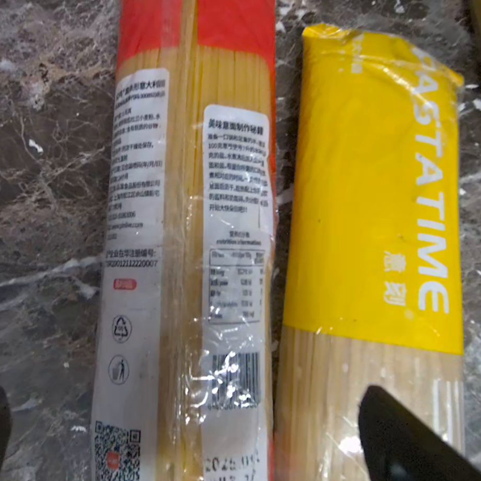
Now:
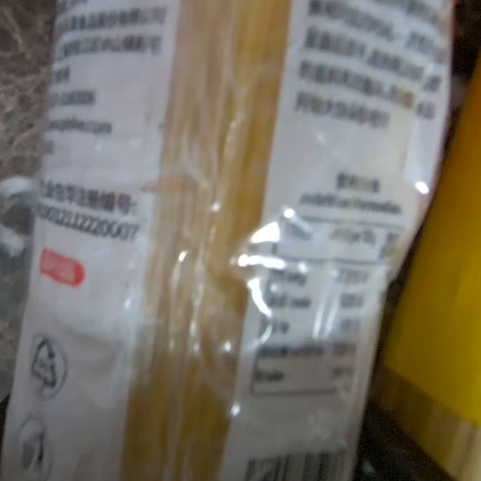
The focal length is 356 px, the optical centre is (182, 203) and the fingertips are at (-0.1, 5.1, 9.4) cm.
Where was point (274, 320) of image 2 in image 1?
[214, 291]
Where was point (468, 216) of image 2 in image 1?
[297, 244]
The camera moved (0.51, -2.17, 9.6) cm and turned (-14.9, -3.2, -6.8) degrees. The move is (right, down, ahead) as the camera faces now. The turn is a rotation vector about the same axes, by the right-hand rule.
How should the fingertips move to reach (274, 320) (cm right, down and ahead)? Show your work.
In image 1: (214, 291)
Lens distortion: small
Without the rotation = (214, 291) rotated by (14.9, 3.2, 6.8) degrees = (228, 201)
Shift in y = 201 - 320 = -119 px
Pixels from centre = 201 - 203 = -2 px
Depth = (focal length * move down - pixels from centre * move ahead) / shift = (356 * (-2.17) - (-2) * 9.6) / (-119) = (-772.52 - (-19.2)) / (-119) = -753.32 / (-119) = 6.3 cm
Right of the camera = (x - centre x) * depth / focal length = (274 - 182) * 6.3 / 356 = 1.6 cm
Down from the camera = (y - centre y) * depth / focal length = (320 - 203) * 6.3 / 356 = 2.1 cm
From the fingertips = (right, down, depth) - fingertips = (1.6, 2.1, 6.3) - (-0.1, 5.1, 9.4) = (1.7, -3.0, -3.1) cm
If I closed now, would that point be between the fingertips? no
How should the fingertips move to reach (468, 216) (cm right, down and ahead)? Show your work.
In image 1: (297, 244)
Lens distortion: small
Without the rotation = (297, 244) rotated by (14.9, 3.2, 6.8) degrees = (319, 166)
Shift in x = 319 - 468 = -149 px
Pixels from centre = 319 - 182 = 137 px
Depth = (focal length * move right - pixels from centre * move ahead) / shift = (356 * 0.51 - 137 * 9.6) / (-149) = (181.56 - 1315.2) / (-149) = -1133.64 / (-149) = 7.6 cm
Right of the camera = (x - centre x) * depth / focal length = (468 - 182) * 7.6 / 356 = 6.1 cm
Down from the camera = (y - centre y) * depth / focal length = (216 - 203) * 7.6 / 356 = 0.3 cm
From the fingertips = (right, down, depth) - fingertips = (6.1, 0.3, 7.6) - (-0.1, 5.1, 9.4) = (6.2, -4.8, -1.8) cm
If I closed now, would that point be between the fingertips? no
